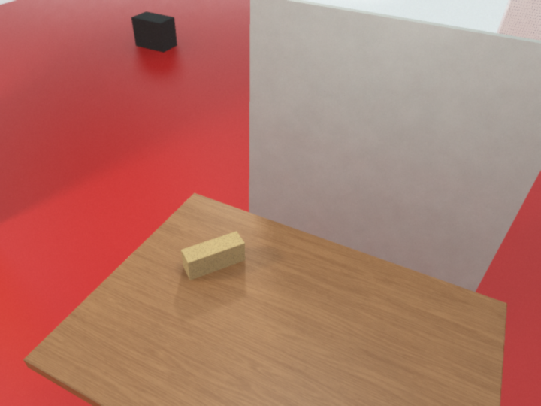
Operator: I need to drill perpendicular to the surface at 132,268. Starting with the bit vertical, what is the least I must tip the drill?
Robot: 0°.
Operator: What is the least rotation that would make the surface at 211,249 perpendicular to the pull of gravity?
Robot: 1°.
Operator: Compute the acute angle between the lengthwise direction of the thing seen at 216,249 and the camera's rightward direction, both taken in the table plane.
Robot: 28°.
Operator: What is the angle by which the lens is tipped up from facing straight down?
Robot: 50°.
